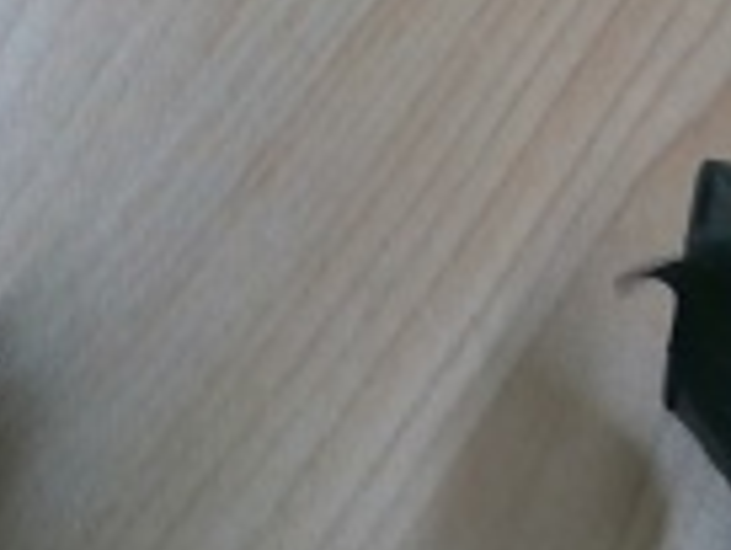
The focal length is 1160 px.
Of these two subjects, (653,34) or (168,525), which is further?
(653,34)

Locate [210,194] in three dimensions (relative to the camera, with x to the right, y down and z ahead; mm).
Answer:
(-16, -8, 114)

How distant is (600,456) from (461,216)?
0.03 metres

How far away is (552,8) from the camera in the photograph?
0.13 meters

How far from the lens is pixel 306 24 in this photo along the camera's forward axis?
125mm

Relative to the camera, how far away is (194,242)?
11.1 cm

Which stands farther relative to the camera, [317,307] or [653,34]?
[653,34]

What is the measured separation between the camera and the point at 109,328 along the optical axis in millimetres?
106

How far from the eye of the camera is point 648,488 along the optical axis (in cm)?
11.0

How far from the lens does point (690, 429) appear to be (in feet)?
0.37

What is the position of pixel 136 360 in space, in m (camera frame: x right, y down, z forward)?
(-0.021, 0.008, 0.105)

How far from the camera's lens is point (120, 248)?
11.0 centimetres

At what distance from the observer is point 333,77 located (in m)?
0.12

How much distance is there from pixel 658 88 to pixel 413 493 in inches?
2.15

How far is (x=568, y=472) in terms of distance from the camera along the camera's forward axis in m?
0.11

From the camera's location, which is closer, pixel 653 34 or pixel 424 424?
pixel 424 424

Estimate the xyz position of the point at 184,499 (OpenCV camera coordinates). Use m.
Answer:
(-0.016, 0.020, 0.101)

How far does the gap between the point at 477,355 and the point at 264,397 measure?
2.1 centimetres

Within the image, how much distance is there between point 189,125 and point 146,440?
3.3cm

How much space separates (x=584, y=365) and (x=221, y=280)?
0.118 feet
